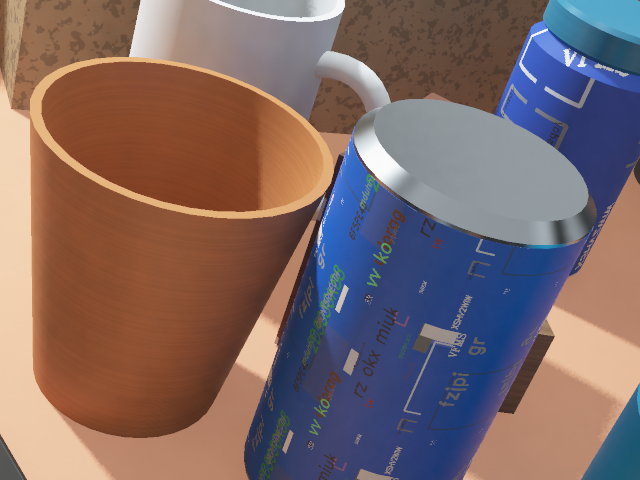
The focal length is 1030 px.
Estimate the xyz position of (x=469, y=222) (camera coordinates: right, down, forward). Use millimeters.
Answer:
(35, -4, 237)

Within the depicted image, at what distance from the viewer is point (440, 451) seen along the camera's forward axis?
0.911ft

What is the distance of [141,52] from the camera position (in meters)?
0.377

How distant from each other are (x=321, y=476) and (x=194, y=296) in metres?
0.061

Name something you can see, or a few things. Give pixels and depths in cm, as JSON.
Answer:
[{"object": "cup", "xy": [147, 264], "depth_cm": 26.8}]

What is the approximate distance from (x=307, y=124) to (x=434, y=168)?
77mm

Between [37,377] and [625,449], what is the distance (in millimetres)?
177

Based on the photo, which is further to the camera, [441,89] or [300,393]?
[441,89]

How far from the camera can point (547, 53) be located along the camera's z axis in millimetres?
414

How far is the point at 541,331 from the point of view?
36.0 cm

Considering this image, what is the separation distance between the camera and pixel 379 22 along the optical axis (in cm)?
49.8

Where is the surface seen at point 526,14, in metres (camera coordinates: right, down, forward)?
(0.106, -0.115, 0.526)

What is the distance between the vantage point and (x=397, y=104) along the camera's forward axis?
0.274 metres

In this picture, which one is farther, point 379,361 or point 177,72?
point 177,72

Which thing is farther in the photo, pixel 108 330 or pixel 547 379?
pixel 547 379

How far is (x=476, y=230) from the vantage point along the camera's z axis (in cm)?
23.7

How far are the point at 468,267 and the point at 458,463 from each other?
72 mm

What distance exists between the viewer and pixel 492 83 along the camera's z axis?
54.6 centimetres
